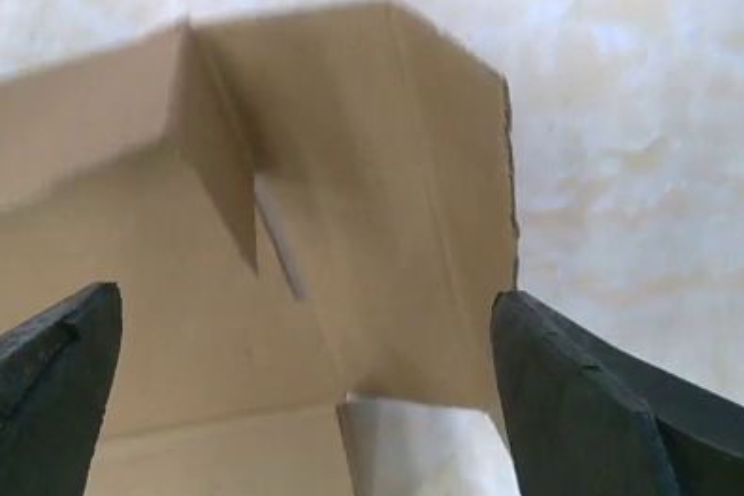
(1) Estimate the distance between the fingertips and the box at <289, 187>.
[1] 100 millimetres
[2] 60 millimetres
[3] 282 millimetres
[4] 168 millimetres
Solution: 1
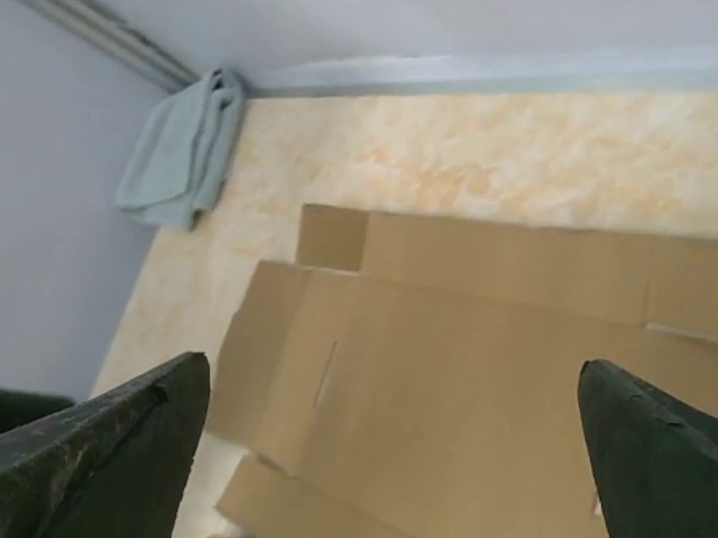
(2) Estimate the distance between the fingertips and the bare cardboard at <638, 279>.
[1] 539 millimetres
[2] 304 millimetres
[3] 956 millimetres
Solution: 2
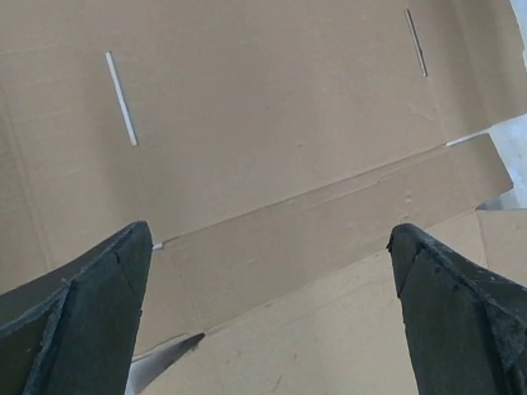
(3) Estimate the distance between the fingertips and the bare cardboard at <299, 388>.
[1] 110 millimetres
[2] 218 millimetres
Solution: 2
